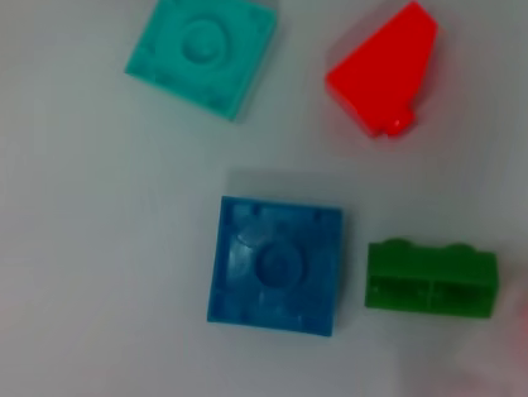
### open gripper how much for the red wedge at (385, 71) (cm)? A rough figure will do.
2

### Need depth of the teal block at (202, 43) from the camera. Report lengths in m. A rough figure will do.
0.21

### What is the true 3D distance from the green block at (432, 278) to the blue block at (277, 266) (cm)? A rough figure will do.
4

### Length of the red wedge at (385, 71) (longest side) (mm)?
31

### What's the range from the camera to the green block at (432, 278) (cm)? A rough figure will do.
19

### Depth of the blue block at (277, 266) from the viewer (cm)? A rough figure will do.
19

